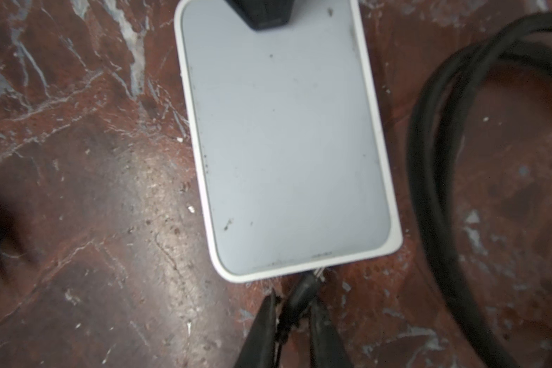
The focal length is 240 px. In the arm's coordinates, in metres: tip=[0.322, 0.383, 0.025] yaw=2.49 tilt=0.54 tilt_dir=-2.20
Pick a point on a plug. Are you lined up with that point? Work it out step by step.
Plug: pixel (302, 292)
Where the gripper would land: (287, 306)
Error right in the image ~ 0.006 m
Error up in the image ~ 0.005 m
Image right, in the arm's axes = (cos(yaw), sin(yaw)) = (cos(2.49), sin(2.49)) = (-0.795, 0.606)
Image up, in the arm's axes = (-sin(yaw), cos(yaw)) = (-0.606, -0.795)
Move = error right * image right + error up * image up = 0.006 * (-0.795, 0.606) + 0.005 * (-0.606, -0.795) = (-0.008, 0.000) m
New position = tip + move = (0.322, 0.383) + (-0.008, 0.000) = (0.314, 0.383) m
Length of the move = sqrt((-0.008)**2 + 0.000**2) = 0.008 m
Lined up (within 0.02 m)? 0.008 < 0.02, so yes
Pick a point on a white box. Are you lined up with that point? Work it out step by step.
White box: pixel (281, 132)
Where the gripper would land: (287, 306)
Error right in the image ~ -0.002 m
Error up in the image ~ 0.063 m
Image right, in the arm's axes = (cos(yaw), sin(yaw)) = (cos(2.49), sin(2.49)) = (-0.795, 0.606)
Image up, in the arm's axes = (-sin(yaw), cos(yaw)) = (-0.606, -0.795)
Move = error right * image right + error up * image up = -0.002 * (-0.795, 0.606) + 0.063 * (-0.606, -0.795) = (-0.037, -0.051) m
New position = tip + move = (0.322, 0.383) + (-0.037, -0.051) = (0.285, 0.332) m
Length of the move = sqrt((-0.037)**2 + (-0.051)**2) = 0.063 m
Lined up (within 0.02 m)? 0.063 >= 0.02, so no
